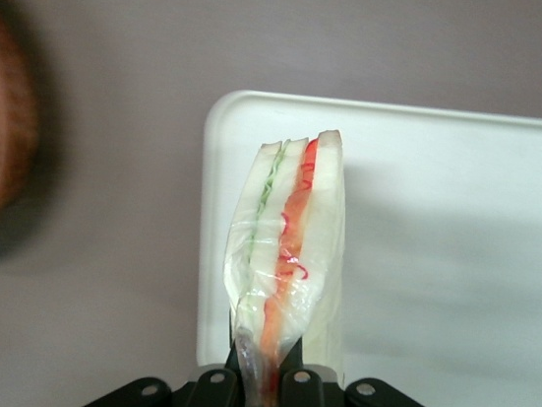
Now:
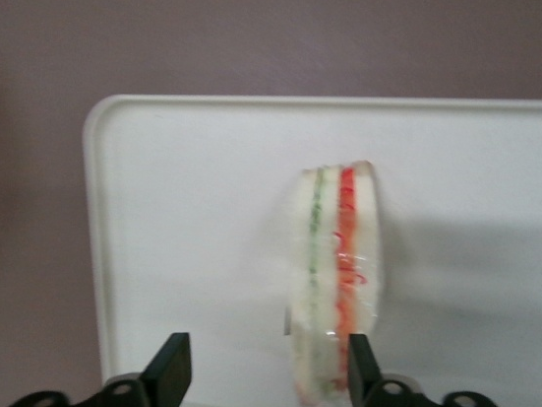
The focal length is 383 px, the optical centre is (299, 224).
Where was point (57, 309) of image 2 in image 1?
[159, 285]
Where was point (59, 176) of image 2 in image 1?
[176, 162]
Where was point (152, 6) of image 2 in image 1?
[290, 8]
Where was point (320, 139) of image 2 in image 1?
[440, 148]
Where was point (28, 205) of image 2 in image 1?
[141, 186]
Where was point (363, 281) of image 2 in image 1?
moved
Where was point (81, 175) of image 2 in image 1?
[198, 163]
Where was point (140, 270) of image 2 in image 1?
hidden
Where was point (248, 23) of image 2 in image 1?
[383, 33]
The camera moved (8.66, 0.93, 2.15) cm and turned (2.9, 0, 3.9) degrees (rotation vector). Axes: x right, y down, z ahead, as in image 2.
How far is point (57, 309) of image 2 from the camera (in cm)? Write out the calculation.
Same point in image 1: (159, 285)
Lens distortion: small
With the camera's turn undone = (159, 285) rotated by (-2.9, 0, -3.9) degrees = (163, 315)
Disparity in x = 163 − 57 = 106 px
Pixels from centre = 163 − 299 = -136 px
Depth = (focal length × move right − pixels from centre × move ahead) ÷ disparity = (383 × 8.66 − (-136) × 2.15) ÷ 106 = (3316.78 − (-292.4)) ÷ 106 = 3609.18 ÷ 106 = 34.0 cm
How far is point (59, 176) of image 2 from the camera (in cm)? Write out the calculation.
Same point in image 1: (176, 162)
Lens distortion: small
With the camera's turn undone = (176, 162) rotated by (-2.9, 0, -3.9) degrees = (174, 190)
Disparity in x = 174 − 59 = 115 px
Pixels from centre = 174 − 299 = -125 px
Depth = (focal length × move right − pixels from centre × move ahead) ÷ disparity = (383 × 8.66 − (-125) × 2.15) ÷ 115 = (3316.78 − (-268.75)) ÷ 115 = 3585.53 ÷ 115 = 31.2 cm
